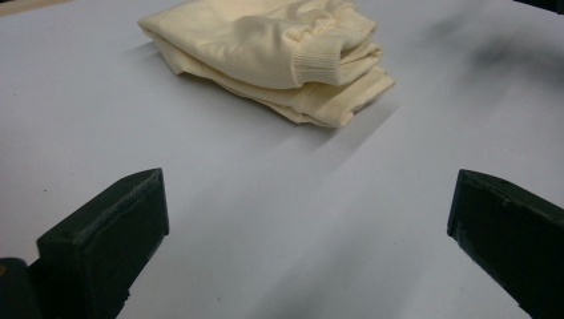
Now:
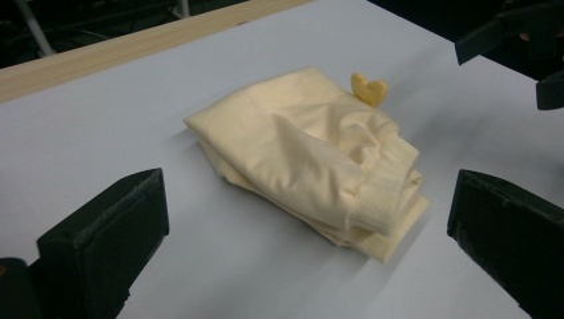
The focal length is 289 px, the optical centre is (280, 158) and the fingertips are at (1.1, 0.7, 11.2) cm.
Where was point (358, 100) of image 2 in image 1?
out of view
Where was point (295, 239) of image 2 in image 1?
[254, 123]
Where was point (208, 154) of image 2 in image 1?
[163, 54]
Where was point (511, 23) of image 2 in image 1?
out of view
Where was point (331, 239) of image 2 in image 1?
[289, 117]
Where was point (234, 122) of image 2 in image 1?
[187, 16]
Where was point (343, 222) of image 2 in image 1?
[290, 71]
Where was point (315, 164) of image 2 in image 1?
[261, 25]
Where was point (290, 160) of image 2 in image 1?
[239, 33]
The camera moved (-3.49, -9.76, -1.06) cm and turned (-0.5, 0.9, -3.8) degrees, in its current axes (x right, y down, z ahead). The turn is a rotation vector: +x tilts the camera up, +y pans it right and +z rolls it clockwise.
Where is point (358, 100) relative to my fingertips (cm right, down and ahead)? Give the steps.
Same point in image 1: out of view, so can't triangulate
Estimated depth ≈ 29.3 cm
Right of the camera = (x − centre x) × depth / focal length = (358 − 280) × 29.3 / 289 = 7.9 cm
Down from the camera = (y − centre y) × depth / focal length = (100 − 158) × 29.3 / 289 = -5.9 cm
Offset = (right, down, depth) − fingertips = (7.9, -5.9, 29.3) − (1.1, 0.7, 11.2) = (6.8, -6.6, 18.1) cm
Between the fingers? no
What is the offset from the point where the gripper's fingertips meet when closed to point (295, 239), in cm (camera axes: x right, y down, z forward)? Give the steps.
Same point in image 1: (254, 123)
Lens distortion: small
Without the rotation = (254, 123) rotated by (0.5, -0.9, 3.8) degrees = (252, 119)
Parallax in y = 119 − 239 = -120 px
Pixels from centre = 119 − 158 = -39 px
Depth = (focal length × move down − pixels from centre × move ahead) / parallax = (289 × (-9.76) − (-39) × (-1.06)) / (-120) = (-2820.64 − 41.34) / (-120) = -2861.98 / (-120) = 23.8 cm
Right of the camera = (x − centre x) × depth / focal length = (295 − 280) × 23.8 / 289 = 1.2 cm
Down from the camera = (y − centre y) × depth / focal length = (239 − 158) × 23.8 / 289 = 6.7 cm
Offset = (right, down, depth) − fingertips = (1.2, 6.7, 23.8) − (1.1, 0.7, 11.2) = (0.1, 6.0, 12.6) cm
Between the fingers? no
